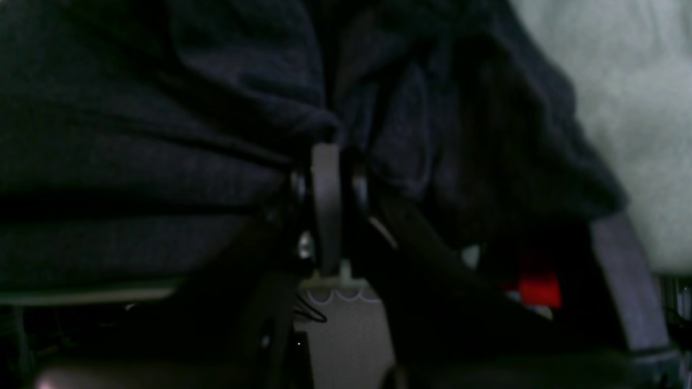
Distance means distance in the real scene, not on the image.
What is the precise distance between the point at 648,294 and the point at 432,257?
6.6cm

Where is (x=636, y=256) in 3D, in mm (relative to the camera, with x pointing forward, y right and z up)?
(89, 83, -18)

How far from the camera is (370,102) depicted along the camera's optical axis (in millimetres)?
118

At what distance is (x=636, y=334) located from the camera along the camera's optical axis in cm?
8.1

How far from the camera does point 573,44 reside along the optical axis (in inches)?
4.98

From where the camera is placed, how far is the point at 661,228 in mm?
116

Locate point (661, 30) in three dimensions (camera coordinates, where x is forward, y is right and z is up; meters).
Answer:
(0.123, 0.126, 0.065)

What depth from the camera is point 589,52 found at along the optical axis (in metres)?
0.12

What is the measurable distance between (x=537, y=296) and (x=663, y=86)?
0.10 metres

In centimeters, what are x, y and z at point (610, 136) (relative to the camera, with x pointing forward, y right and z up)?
(12.1, 10.3, 2.2)

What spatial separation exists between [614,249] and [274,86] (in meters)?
0.12

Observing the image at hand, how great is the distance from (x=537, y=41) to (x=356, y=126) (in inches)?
3.32

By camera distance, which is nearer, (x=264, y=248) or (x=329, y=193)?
(x=264, y=248)

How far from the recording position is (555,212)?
0.327 feet

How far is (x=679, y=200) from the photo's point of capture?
0.12m

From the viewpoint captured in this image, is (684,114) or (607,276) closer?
(607,276)

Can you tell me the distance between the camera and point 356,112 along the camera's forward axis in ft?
0.39

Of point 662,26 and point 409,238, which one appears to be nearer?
point 409,238

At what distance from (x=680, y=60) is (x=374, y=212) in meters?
0.14

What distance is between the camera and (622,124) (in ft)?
0.40

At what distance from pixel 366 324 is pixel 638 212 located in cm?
76.3
